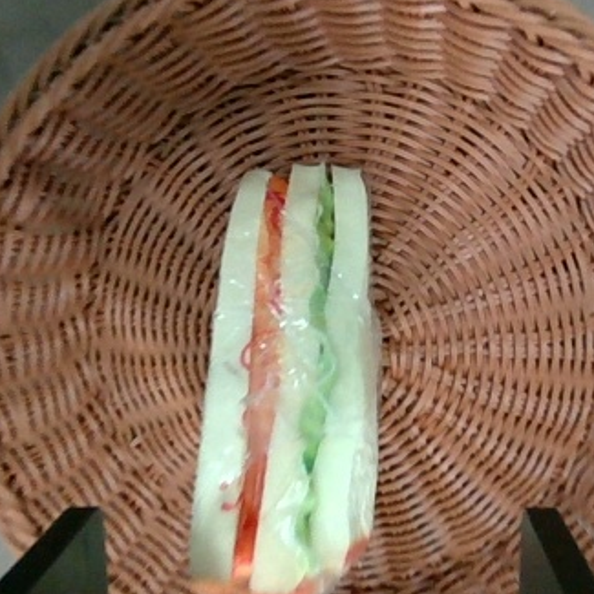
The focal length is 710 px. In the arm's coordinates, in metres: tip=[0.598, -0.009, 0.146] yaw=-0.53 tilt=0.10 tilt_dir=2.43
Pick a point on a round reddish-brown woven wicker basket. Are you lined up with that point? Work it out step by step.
Round reddish-brown woven wicker basket: at (571, 209)
Going straight down, the gripper lands at: (343, 455)
Gap right in the picture ≈ 0.079 m
Gap up in the picture ≈ 0.066 m
Picture right, in the arm's axes = (cos(yaw), sin(yaw)) = (cos(-0.53), sin(-0.53)) = (0.863, -0.506)
Picture up, in the arm's axes = (-sin(yaw), cos(yaw)) = (0.506, 0.863)
Move = gap right * picture right + gap up * picture up = 0.079 * (0.863, -0.506) + 0.066 * (0.506, 0.863) = (0.102, 0.017) m
New position = tip + move = (0.598, -0.009) + (0.102, 0.017) = (0.700, 0.008) m
Distance to move = sqrt(0.102^2 + 0.017^2) = 0.103 m
Lined up (within 0.02 m)? 0.103 >= 0.02, so no
